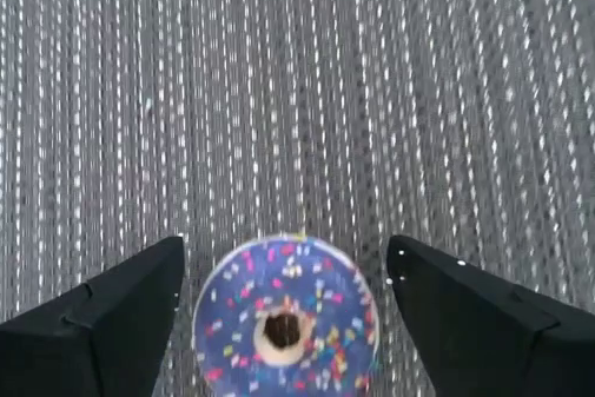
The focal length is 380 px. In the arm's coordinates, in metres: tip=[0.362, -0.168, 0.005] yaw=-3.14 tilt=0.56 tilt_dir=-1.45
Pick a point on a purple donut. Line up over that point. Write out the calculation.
Purple donut: at (282, 322)
Where the gripper would land: (289, 256)
Offset right in the image ≈ -0.002 m
Offset up in the image ≈ -0.018 m
Image right, in the arm's axes = (cos(yaw), sin(yaw)) = (cos(-3.14), sin(-3.14)) = (-1.000, -0.002)
Image up, in the arm's axes = (-sin(yaw), cos(yaw)) = (0.002, -1.000)
Move = offset right * image right + offset up * image up = -0.002 * (-1.000, -0.002) + (-0.018) * (0.002, -1.000) = (0.002, 0.018) m
Goal = tip + move = (0.362, -0.168) + (0.002, 0.018) = (0.364, -0.150) m
Distance to move = sqrt(0.002^2 + 0.018^2) = 0.018 m
Lined up already (within 0.02 m)? 0.018 < 0.02, so yes
